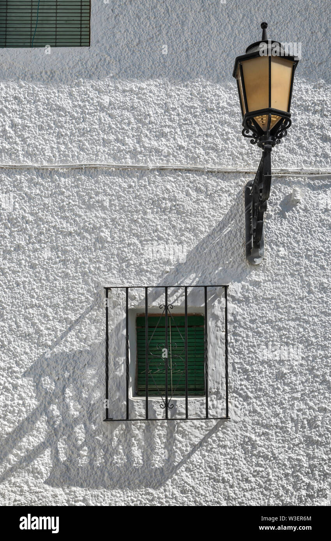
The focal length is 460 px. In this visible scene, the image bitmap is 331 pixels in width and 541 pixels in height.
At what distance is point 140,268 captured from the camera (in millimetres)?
3305

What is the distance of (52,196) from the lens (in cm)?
335

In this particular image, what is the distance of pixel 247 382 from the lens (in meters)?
3.23

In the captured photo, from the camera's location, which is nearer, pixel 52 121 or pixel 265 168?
pixel 265 168

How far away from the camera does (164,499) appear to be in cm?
313

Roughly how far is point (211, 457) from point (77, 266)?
164 centimetres

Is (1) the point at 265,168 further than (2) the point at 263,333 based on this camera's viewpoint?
No

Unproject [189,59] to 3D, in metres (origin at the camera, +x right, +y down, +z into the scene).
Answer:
(0.18, -1.60, 3.45)

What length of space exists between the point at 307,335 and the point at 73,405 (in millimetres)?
1735

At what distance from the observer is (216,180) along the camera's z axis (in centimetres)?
338

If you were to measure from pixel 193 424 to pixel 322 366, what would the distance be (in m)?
1.01

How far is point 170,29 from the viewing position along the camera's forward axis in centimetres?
347

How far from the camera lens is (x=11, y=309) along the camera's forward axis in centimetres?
326

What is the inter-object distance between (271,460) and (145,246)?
1746 mm

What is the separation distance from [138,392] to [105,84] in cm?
231

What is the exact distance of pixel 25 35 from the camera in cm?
361

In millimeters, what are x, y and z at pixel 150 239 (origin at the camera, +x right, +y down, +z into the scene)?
(-108, -224, 3328)

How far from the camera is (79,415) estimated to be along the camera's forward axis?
10.4ft

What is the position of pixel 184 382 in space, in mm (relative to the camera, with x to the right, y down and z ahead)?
(138, 812, 3301)

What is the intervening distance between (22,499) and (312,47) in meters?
3.92
